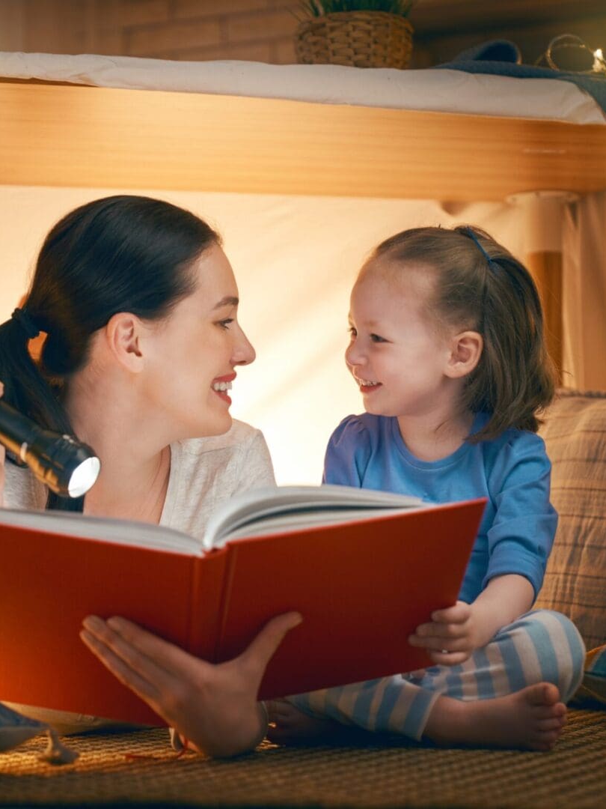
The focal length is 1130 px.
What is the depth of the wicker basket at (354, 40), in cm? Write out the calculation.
Edges: (296, 37), (412, 40)
Physical size ≈ 17.4 cm
Apparent size = sqrt((412 - 296)^2 + (40 - 37)^2) = 116 px
Depth = focal length * physical size / apparent size = 1130 * 17.4 / 116 = 169.5 cm
